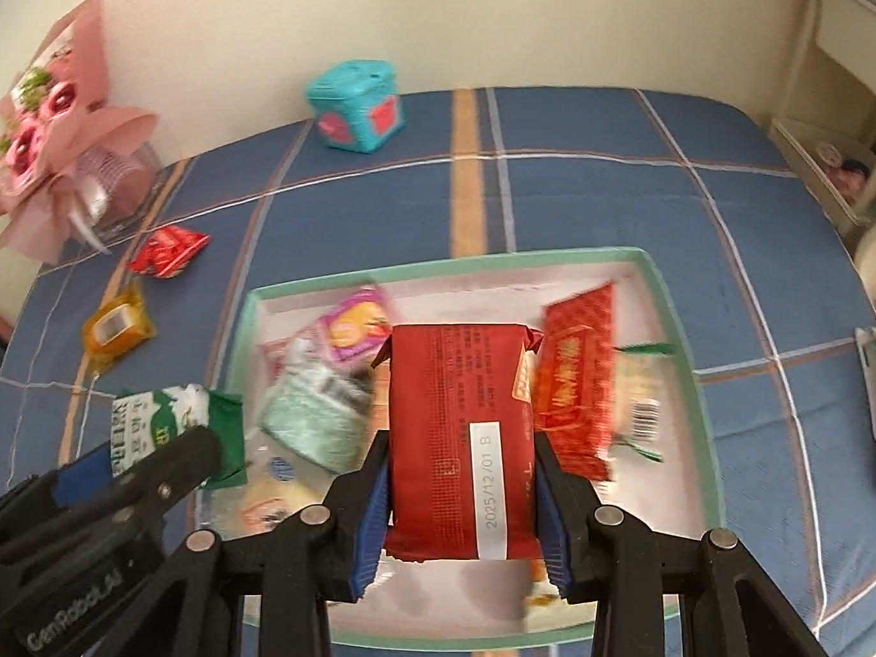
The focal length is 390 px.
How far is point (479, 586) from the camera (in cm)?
18.8
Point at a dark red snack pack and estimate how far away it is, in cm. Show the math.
Pixel: (461, 445)
Opposite edges: (390, 442), (532, 442)
Span in the image = 532 − 390 = 142 px
Actual span ≈ 3.8 cm
Distance from the camera = focal length × actual span ÷ span in the image = 390 × 3.8 ÷ 142 = 10.4 cm
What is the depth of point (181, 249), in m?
0.317
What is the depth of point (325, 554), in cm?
6.7
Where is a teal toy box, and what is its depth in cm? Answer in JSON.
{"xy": [355, 101], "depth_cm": 32.3}
